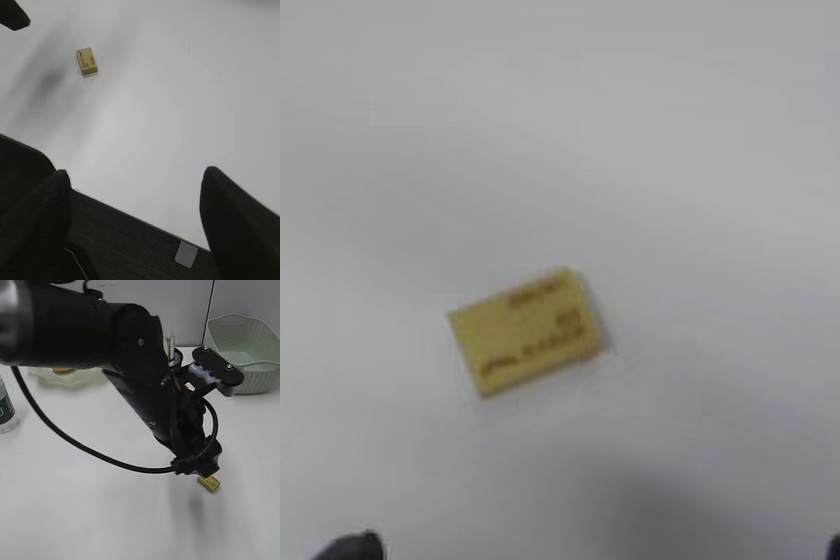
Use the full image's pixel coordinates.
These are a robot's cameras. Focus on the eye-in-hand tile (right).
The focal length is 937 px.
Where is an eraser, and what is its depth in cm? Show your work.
Location: (527, 333)
Opposite edges: (462, 358), (595, 305)
Span in pixels = sqrt((595 - 462)^2 + (358 - 305)^2) = 143 px
True span ≈ 3.4 cm
Distance from the camera = focal length * true span / span in pixels = 937 * 3.4 / 143 = 22.3 cm
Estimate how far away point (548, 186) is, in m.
0.233
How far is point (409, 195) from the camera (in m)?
0.231
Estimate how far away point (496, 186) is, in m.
0.232
